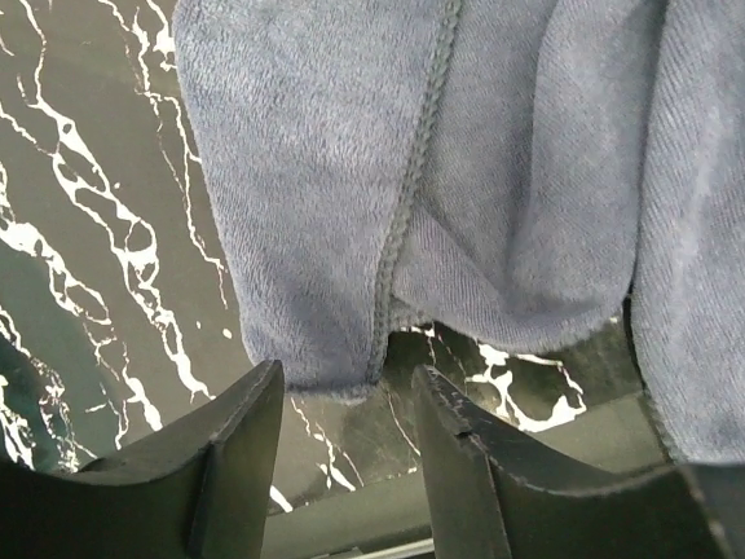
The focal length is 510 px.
**Question:** lateral offset of the towel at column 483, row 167 from the end effector's fingertips. No need to be exact. Write numbers in words.
**Answer:** four centimetres to the right

**Question:** How much reach is still needed along the approach axis to get level with the towel? No need to be exact. Write numbers in words.
**Answer:** six centimetres

